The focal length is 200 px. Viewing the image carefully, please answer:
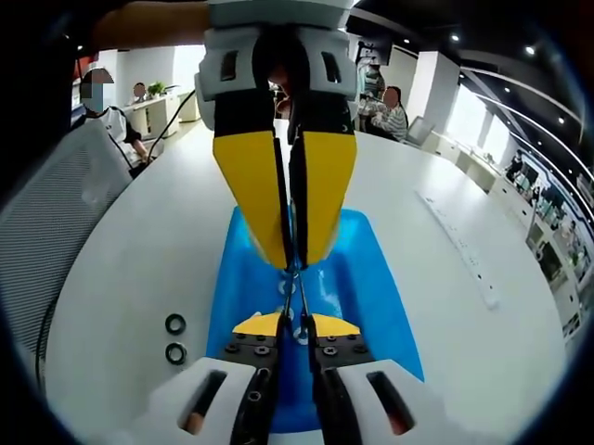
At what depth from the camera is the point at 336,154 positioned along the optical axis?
64mm

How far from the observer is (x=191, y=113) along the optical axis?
3062 mm

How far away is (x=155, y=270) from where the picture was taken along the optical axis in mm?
156

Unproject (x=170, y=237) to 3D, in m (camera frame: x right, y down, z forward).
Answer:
(-0.146, 0.013, 0.190)

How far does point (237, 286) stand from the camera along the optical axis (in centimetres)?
15.3

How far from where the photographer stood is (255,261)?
185 millimetres

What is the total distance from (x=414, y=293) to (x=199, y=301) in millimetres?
216

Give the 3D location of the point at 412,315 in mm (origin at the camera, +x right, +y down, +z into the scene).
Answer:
(115, 90, 159)

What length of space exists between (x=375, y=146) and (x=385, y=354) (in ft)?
2.011

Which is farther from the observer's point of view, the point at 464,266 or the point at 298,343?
the point at 464,266

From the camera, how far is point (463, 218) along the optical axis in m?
0.330

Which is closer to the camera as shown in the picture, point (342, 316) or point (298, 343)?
point (298, 343)

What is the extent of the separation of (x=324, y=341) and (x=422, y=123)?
252.0 cm

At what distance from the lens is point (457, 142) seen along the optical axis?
2.970 metres

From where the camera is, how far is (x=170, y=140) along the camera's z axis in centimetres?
238.8

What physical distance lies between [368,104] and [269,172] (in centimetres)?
227.5

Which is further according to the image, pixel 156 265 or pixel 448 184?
pixel 448 184

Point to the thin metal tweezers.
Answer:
(303, 298)
